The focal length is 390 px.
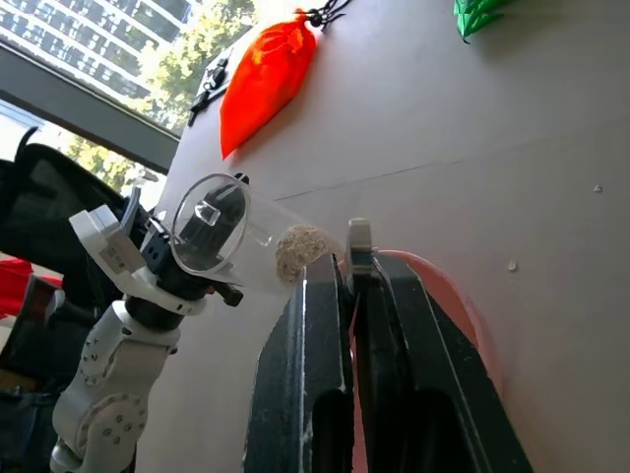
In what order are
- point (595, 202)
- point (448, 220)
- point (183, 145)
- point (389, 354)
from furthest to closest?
point (183, 145) > point (448, 220) > point (595, 202) > point (389, 354)

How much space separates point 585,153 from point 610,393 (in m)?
0.126

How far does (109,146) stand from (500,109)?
975 millimetres

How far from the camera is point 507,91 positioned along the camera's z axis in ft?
0.879

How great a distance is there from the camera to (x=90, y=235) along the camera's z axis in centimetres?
21.8

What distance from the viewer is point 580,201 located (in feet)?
0.680

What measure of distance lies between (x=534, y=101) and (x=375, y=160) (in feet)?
0.421

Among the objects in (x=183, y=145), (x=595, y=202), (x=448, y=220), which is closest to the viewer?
(x=595, y=202)

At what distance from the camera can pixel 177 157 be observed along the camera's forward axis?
0.772m

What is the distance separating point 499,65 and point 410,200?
0.116m

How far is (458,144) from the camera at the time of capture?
0.925 ft

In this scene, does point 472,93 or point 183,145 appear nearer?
point 472,93

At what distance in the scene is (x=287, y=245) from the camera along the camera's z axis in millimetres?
259

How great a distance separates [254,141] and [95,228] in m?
0.348

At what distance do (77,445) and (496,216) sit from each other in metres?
0.337

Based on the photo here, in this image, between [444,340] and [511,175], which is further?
[511,175]

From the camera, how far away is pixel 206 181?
0.252 metres

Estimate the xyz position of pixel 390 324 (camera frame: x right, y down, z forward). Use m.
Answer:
(0.014, 0.015, 0.069)

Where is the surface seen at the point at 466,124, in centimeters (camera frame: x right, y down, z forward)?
(11.3, -8.4, 28.3)

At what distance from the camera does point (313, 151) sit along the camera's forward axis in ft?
1.390

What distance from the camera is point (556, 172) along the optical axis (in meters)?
0.222

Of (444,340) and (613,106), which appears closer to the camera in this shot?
(444,340)

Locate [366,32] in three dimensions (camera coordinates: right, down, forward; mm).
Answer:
(61, -231, 430)
